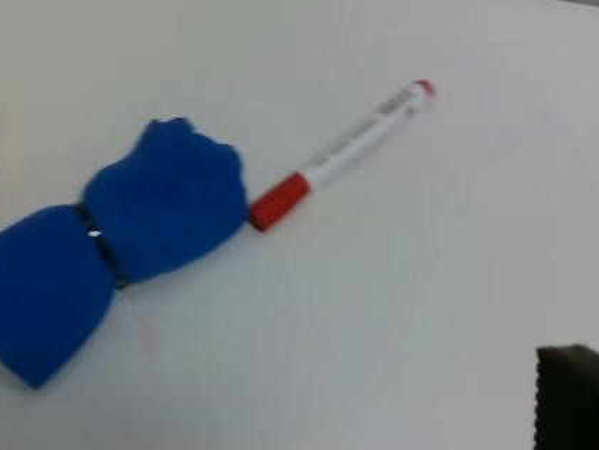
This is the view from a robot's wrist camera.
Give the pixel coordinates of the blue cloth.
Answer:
(98, 249)
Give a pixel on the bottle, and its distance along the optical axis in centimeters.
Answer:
I don't see a bottle.
